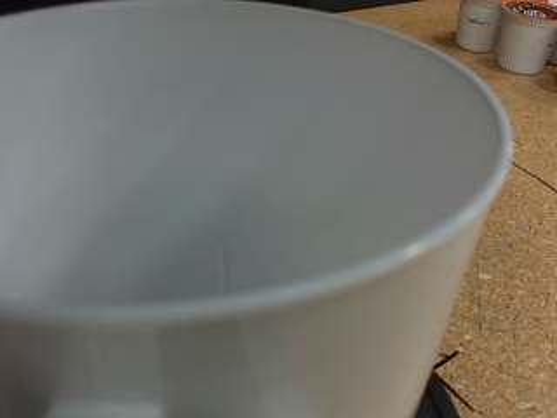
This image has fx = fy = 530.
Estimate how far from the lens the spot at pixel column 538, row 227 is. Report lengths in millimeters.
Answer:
248 mm
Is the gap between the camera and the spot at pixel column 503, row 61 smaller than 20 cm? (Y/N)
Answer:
N
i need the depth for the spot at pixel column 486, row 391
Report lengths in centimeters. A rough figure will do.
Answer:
17 cm
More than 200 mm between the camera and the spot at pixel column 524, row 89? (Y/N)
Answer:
Y
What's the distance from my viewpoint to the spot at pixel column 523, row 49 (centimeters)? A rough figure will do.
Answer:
40 cm
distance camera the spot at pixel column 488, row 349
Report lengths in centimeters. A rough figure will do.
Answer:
19 cm
